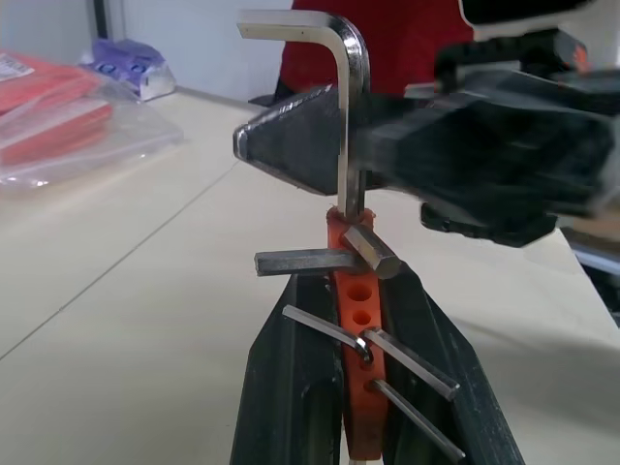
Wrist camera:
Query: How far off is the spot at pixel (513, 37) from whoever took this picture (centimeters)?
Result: 10.9 centimeters
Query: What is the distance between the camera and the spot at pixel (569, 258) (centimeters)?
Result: 39.0 centimeters
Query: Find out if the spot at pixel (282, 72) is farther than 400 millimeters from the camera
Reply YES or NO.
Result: YES
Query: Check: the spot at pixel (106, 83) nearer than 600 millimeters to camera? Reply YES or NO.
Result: YES
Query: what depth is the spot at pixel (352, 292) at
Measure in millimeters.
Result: 73 millimeters
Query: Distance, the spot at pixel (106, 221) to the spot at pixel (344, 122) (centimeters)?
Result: 28.6 centimeters
